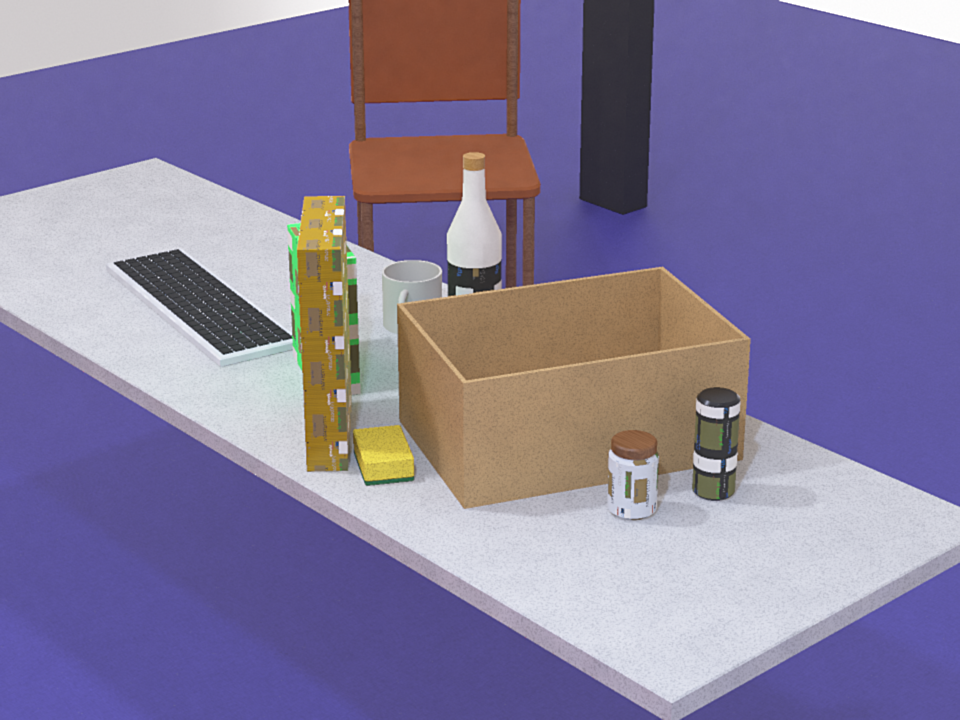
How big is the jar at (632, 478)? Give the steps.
Actual size ≈ 10.7 cm
Endpoints: (631, 519), (634, 430)
Size in the image = √((634 - 631)² + (519 - 430)²) = 89 px
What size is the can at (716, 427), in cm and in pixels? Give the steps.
Actual size ≈ 14.1 cm
Endpoints: (713, 500), (719, 387)
Size in the image = √((719 - 713)² + (500 - 387)²) = 113 px
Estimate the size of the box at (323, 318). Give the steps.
Actual size ≈ 35.3 cm
Endpoints: (320, 196), (328, 470)
Size in the image = √((328 - 320)² + (470 - 196)²) = 274 px
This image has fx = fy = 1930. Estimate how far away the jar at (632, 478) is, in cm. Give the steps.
Depth = focal length × actual size / size in the image = 1930 × 10.7 / 89 = 232.0 cm
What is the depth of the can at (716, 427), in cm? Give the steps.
Depth = focal length × actual size / size in the image = 1930 × 14.1 / 113 = 240.8 cm
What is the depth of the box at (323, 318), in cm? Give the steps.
Depth = focal length × actual size / size in the image = 1930 × 35.3 / 274 = 248.6 cm
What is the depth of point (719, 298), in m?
5.086
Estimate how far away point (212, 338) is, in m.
2.799
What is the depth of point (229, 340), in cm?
279.3
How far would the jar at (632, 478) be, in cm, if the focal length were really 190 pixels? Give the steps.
Depth = focal length × actual size / size in the image = 190 × 10.7 / 89 = 22.8 cm
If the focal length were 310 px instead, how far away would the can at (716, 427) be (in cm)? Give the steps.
Depth = focal length × actual size / size in the image = 310 × 14.1 / 113 = 38.7 cm
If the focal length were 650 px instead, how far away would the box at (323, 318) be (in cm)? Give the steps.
Depth = focal length × actual size / size in the image = 650 × 35.3 / 274 = 83.7 cm
